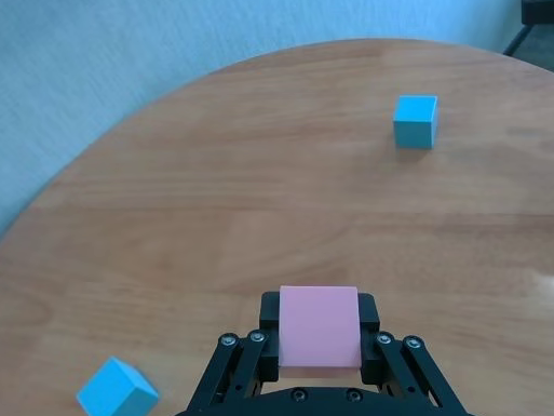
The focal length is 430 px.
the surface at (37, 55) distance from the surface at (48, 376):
294 millimeters
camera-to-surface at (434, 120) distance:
332 millimeters
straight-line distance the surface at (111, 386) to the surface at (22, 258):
206 millimeters
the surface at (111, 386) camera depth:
266 millimeters
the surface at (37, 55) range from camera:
411 millimeters
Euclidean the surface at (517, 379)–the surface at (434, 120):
194 millimeters
